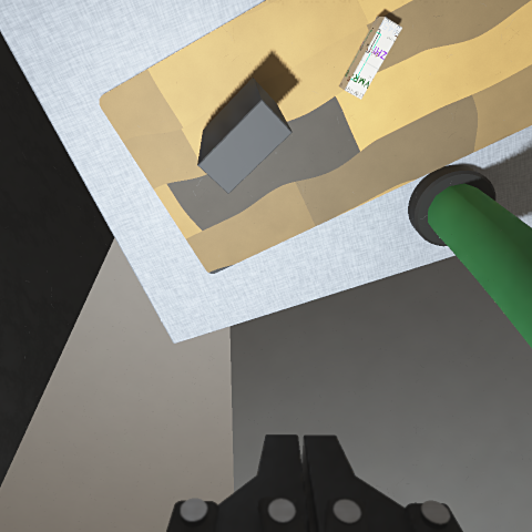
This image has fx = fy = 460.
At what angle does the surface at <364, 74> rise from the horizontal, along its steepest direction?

0°

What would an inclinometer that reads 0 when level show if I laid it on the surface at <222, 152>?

1°

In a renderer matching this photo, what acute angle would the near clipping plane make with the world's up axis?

60°

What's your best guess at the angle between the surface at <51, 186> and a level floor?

90°

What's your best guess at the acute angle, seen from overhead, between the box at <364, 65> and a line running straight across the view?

63°

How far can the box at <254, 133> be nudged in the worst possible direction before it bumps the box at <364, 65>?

0.06m

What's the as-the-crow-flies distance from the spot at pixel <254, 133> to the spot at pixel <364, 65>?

0.15m

